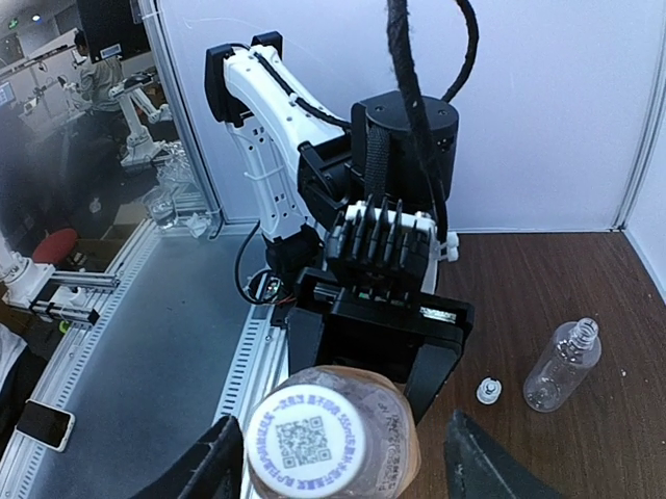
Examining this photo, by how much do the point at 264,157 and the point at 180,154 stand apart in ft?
2.25

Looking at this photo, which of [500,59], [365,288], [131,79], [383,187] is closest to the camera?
[365,288]

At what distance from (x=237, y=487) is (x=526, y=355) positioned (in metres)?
0.53

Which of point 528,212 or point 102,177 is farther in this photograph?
point 102,177

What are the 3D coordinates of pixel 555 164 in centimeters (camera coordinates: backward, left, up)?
(-64.0, -46.1, 17.6)

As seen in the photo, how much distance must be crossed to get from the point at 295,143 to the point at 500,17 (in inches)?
18.63

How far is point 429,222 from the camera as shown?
0.439ft

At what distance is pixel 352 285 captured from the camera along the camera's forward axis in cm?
16.8

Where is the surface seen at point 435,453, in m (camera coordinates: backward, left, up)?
(-0.404, -0.129, -0.275)

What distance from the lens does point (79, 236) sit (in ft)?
5.42

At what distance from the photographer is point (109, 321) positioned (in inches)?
25.49

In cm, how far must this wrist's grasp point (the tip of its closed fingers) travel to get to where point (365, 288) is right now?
8.5

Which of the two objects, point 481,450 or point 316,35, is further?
point 316,35

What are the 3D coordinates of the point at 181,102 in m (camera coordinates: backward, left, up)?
(-0.640, 0.324, 0.300)

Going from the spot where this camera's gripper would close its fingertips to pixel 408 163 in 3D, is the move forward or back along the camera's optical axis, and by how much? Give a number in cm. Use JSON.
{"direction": "forward", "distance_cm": 10.2}

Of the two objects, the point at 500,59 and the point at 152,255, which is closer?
the point at 500,59

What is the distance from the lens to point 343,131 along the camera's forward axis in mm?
304

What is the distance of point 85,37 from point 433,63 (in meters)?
0.72

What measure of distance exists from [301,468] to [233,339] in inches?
21.94

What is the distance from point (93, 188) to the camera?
2992mm

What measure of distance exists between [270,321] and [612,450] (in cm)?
60.1

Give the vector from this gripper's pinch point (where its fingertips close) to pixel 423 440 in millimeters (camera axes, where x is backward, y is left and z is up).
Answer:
(-331, -114, -208)

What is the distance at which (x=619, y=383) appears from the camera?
1.341 feet

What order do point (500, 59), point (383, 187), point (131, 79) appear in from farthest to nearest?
point (131, 79)
point (500, 59)
point (383, 187)

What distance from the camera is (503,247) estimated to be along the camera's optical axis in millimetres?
673

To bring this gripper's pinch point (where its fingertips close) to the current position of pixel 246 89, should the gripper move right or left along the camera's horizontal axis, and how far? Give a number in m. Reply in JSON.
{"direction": "left", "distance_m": 0.100}

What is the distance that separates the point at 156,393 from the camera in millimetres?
513
